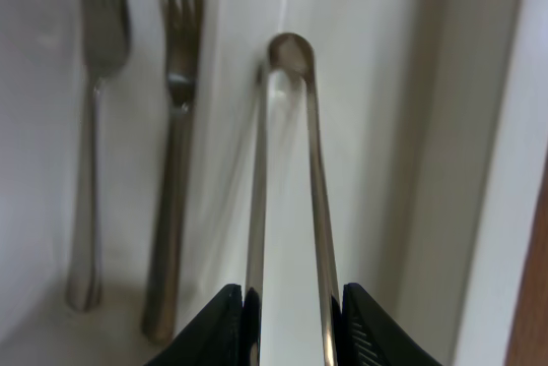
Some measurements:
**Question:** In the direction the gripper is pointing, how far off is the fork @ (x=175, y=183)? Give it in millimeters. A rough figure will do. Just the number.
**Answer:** 80

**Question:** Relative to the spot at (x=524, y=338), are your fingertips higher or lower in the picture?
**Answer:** Higher.

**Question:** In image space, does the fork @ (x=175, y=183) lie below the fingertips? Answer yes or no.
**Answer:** No.

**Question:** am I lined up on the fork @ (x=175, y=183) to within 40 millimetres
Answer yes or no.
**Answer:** No.

